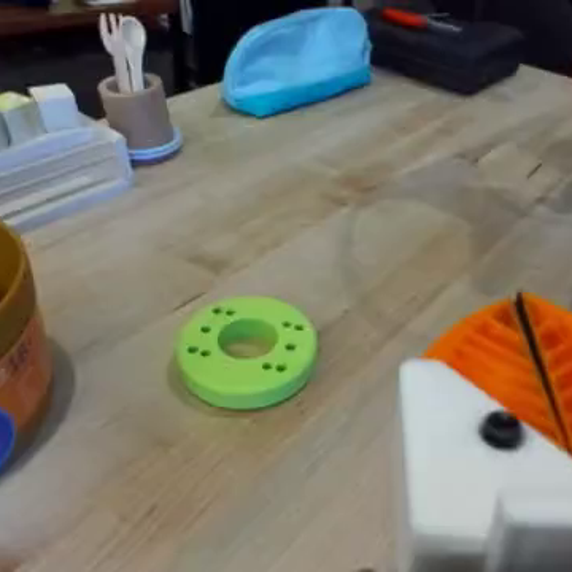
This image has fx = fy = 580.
- Looking at the picture, what's the actual width of the green disc @ [247, 339] (cm)?
- Around 8.6 centimeters across.
- Which of these two is further from the camera: the dark screw @ [501, 434], the green disc @ [247, 339]?
- That would be the green disc.
